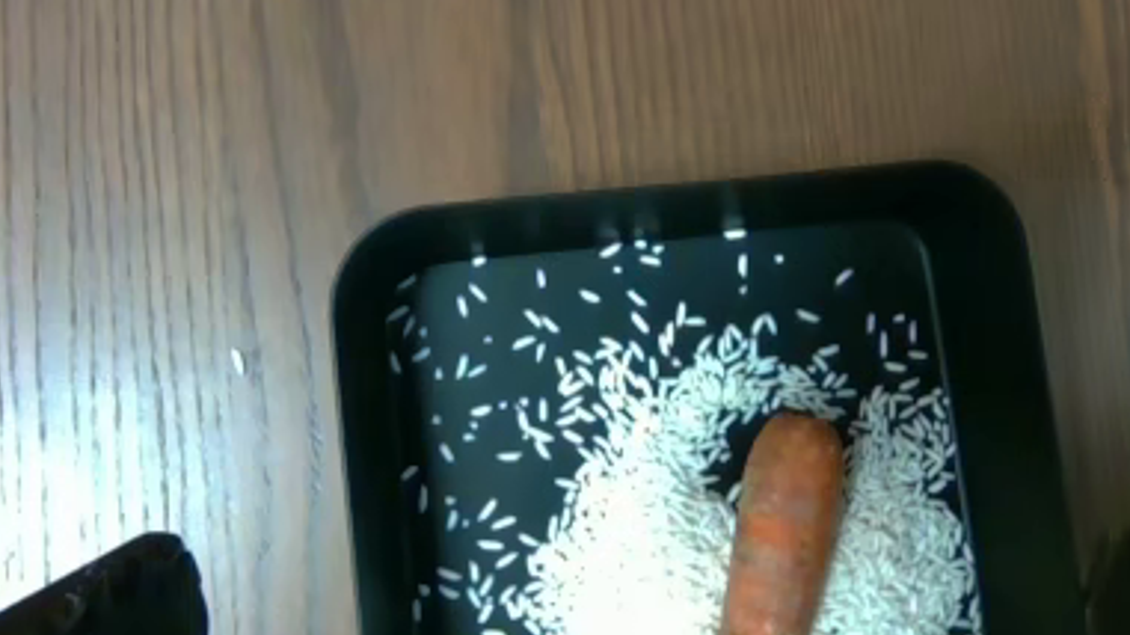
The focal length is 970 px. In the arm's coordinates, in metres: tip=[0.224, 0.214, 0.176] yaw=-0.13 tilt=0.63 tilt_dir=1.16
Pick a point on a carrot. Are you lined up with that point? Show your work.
Carrot: pixel (796, 461)
Where the gripper would land if it went straight down: (505, 450)
Offset right in the image ≈ 0.078 m
Offset up in the image ≈ -0.002 m
Image right, in the arm's axes = (cos(yaw), sin(yaw)) = (cos(-0.13), sin(-0.13)) = (0.992, -0.130)
Image up, in the arm's axes = (-sin(yaw), cos(yaw)) = (0.130, 0.992)
Move = offset right * image right + offset up * image up = 0.078 * (0.992, -0.130) + (-0.002) * (0.130, 0.992) = (0.077, -0.012) m
Goal = tip + move = (0.224, 0.214) + (0.077, -0.012) = (0.301, 0.202) m
Distance to move = sqrt(0.077^2 + (-0.012)^2) = 0.078 m
Lined up (within 0.02 m)? 0.078 >= 0.02, so no
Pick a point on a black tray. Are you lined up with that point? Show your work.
Black tray: pixel (914, 224)
Where the gripper would land if it went straight down: (505, 450)
Offset right in the image ≈ 0.124 m
Offset up in the image ≈ 0.070 m
Image right, in the arm's axes = (cos(yaw), sin(yaw)) = (cos(-0.13), sin(-0.13)) = (0.992, -0.130)
Image up, in the arm's axes = (-sin(yaw), cos(yaw)) = (0.130, 0.992)
Move = offset right * image right + offset up * image up = 0.124 * (0.992, -0.130) + 0.070 * (0.130, 0.992) = (0.132, 0.053) m
Goal = tip + move = (0.224, 0.214) + (0.132, 0.053) = (0.356, 0.267) m
Distance to move = sqrt(0.132^2 + 0.053^2) = 0.142 m
Lined up (within 0.02 m)? 0.142 >= 0.02, so no
